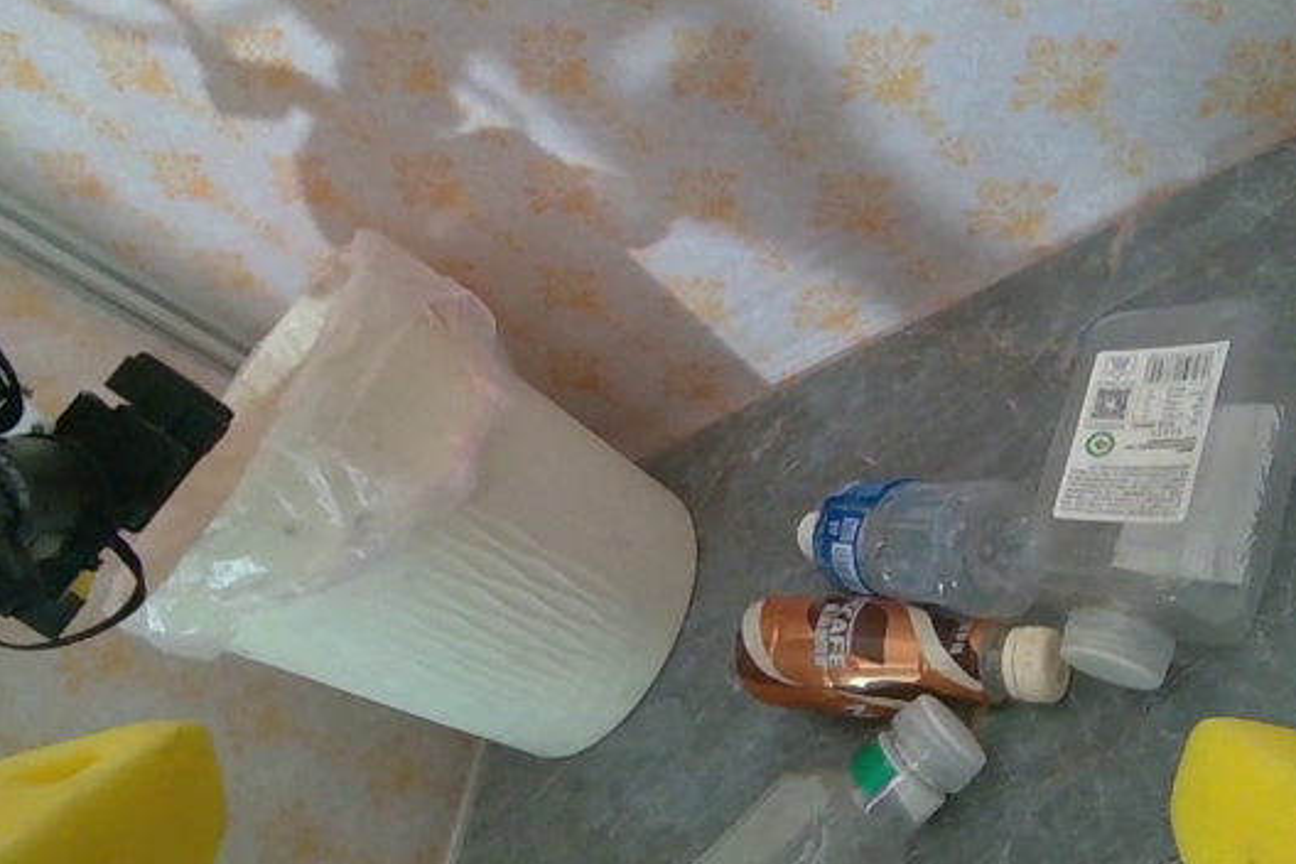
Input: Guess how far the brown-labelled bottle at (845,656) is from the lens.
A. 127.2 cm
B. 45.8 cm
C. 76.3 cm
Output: B
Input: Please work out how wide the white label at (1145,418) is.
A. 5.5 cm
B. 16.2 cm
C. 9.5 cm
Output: A
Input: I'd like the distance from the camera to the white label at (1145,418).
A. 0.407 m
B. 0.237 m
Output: A
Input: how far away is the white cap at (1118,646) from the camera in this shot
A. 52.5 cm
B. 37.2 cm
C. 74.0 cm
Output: B
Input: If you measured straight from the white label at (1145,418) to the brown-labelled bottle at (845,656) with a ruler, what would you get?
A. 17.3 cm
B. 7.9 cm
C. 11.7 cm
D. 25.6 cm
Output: A
